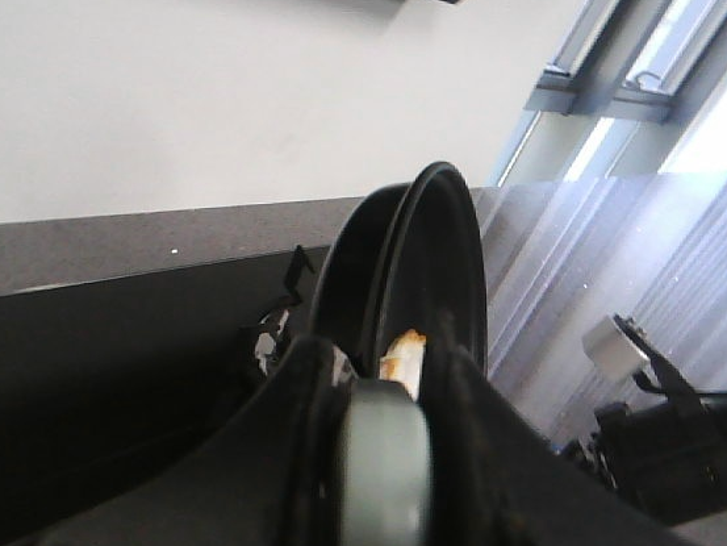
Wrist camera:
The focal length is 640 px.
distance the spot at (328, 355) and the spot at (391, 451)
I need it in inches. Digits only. 1.1
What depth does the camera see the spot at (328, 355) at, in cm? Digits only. 11.3
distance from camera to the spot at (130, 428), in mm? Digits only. 475
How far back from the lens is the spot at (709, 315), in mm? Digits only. 1083
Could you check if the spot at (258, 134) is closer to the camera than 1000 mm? Yes
